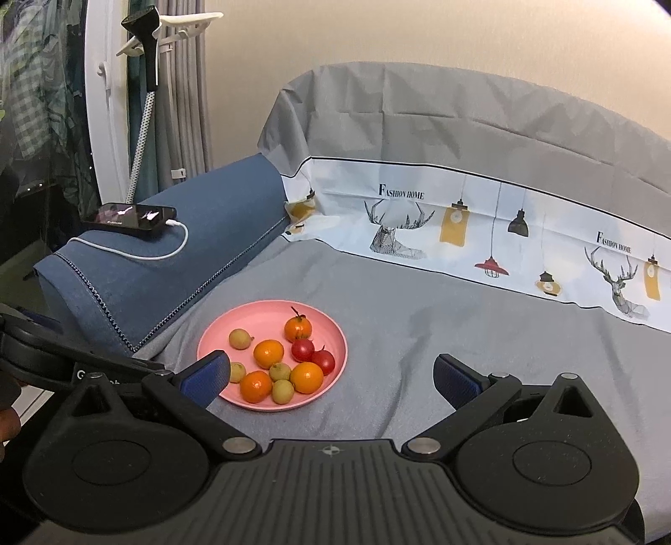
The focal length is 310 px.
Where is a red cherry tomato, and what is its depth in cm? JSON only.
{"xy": [322, 356], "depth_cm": 38.6}
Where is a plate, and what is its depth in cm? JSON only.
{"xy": [262, 318], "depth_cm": 46.6}
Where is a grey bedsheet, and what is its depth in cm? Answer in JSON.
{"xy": [399, 317], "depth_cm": 49.8}
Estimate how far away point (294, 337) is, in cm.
42.2
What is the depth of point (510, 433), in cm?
5.6
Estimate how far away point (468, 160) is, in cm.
64.0
